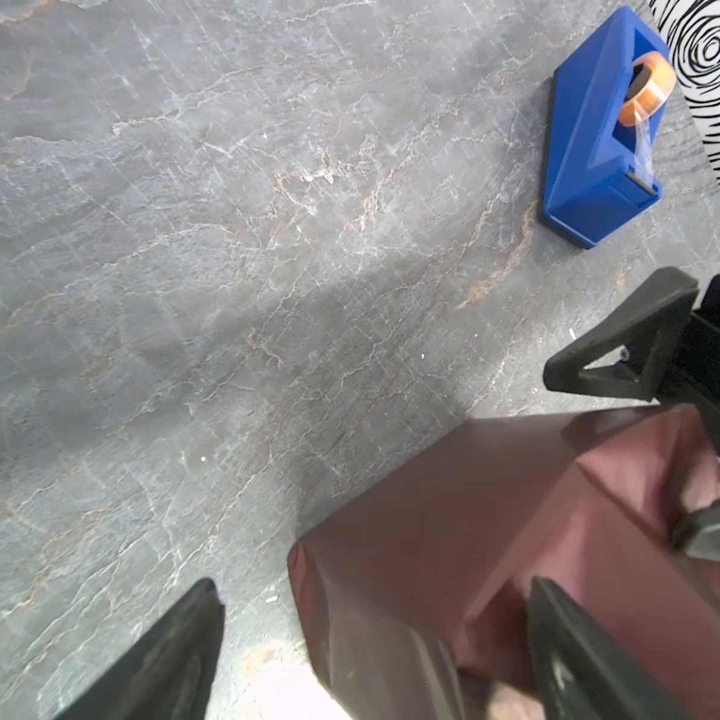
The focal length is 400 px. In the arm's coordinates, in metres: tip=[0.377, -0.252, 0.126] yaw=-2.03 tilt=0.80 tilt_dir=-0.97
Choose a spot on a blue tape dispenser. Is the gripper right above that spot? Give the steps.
Blue tape dispenser: at (597, 132)
Spot straight below the gripper: (269, 520)
Offset right in the image ~ 0.213 m
Offset up in the image ~ 0.246 m
Image right, in the arm's axes = (cos(yaw), sin(yaw)) = (cos(-2.03), sin(-2.03)) = (-0.443, -0.896)
Image up, in the arm's axes = (-sin(yaw), cos(yaw)) = (0.896, -0.443)
Move = offset right * image right + offset up * image up = 0.213 * (-0.443, -0.896) + 0.246 * (0.896, -0.443) = (0.126, -0.300) m
Goal = tip + move = (0.377, -0.252) + (0.126, -0.300) = (0.503, -0.552) m
Length of the move = sqrt(0.126**2 + (-0.300)**2) = 0.325 m
Lined up (within 0.02 m)? 0.325 >= 0.02, so no
